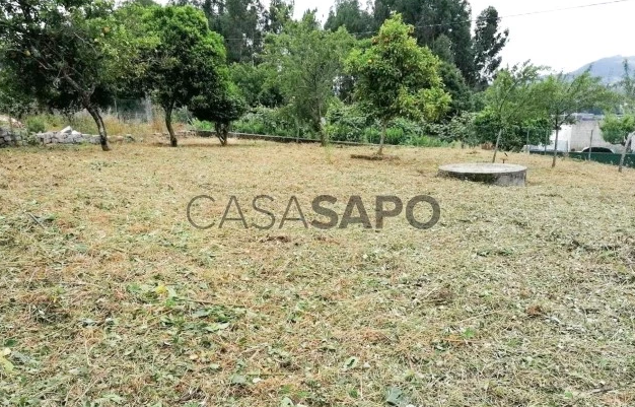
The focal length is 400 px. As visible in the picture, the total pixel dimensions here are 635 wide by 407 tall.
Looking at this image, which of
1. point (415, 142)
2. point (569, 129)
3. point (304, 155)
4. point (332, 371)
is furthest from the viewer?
point (569, 129)

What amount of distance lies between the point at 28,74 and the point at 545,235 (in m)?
9.47

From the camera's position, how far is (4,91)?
8.24 m

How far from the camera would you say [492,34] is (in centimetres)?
2812

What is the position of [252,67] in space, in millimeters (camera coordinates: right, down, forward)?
(-3206, -6640, 19463)

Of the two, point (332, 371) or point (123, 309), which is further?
point (123, 309)

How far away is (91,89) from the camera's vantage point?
8380mm

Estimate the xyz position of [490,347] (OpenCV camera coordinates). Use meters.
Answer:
(0.92, 0.77, 2.10)

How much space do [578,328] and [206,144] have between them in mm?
11621

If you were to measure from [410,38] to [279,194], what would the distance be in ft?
18.4

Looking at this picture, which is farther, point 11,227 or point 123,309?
point 11,227

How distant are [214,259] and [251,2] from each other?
2992cm

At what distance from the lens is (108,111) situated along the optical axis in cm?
1432

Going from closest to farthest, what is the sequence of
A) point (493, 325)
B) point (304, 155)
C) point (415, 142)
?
point (493, 325), point (304, 155), point (415, 142)

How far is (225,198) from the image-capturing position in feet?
16.6

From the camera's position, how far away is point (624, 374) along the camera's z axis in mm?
1890

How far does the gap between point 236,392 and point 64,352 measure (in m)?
0.91

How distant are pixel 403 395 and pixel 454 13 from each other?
98.6 feet

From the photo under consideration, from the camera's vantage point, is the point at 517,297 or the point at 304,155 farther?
the point at 304,155

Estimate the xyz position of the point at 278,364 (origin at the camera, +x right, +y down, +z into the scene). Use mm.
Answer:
(-194, 799, 1940)

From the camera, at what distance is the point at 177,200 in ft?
15.6

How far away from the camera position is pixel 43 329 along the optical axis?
6.89ft

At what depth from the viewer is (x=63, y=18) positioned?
287 inches
